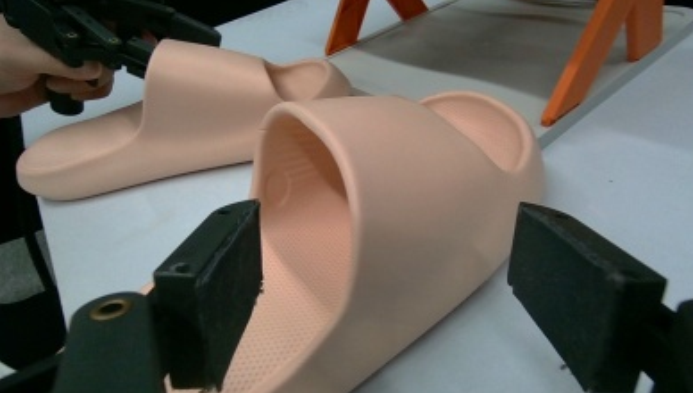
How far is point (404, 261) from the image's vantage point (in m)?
0.136

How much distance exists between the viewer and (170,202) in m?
0.266

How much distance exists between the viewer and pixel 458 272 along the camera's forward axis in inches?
5.91

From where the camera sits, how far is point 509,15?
1.296 feet

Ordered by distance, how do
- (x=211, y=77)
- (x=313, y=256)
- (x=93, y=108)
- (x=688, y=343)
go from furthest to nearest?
(x=93, y=108) > (x=211, y=77) > (x=313, y=256) > (x=688, y=343)

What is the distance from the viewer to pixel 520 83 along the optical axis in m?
0.284

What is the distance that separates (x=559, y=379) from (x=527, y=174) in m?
0.086

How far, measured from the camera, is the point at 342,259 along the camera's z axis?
0.615 feet

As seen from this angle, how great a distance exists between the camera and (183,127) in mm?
263

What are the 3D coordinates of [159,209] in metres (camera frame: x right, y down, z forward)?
(-0.127, 0.009, 0.262)

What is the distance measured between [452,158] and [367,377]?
0.297 feet

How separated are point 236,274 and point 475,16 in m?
0.416

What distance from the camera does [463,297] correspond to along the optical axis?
0.520ft

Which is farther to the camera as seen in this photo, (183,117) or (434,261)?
(183,117)

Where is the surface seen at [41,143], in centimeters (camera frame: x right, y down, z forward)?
(-23.1, -4.0, 29.2)

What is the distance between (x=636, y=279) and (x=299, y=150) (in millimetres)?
149

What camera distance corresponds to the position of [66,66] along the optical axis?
28.0cm

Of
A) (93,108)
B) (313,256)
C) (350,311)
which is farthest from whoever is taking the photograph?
(93,108)

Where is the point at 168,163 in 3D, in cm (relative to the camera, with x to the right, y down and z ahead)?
(-12.7, -2.4, 27.7)

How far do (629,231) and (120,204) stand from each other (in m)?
0.311

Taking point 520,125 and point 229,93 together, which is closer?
point 520,125

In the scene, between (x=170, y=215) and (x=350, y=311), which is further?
(x=170, y=215)

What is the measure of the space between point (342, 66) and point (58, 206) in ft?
0.859
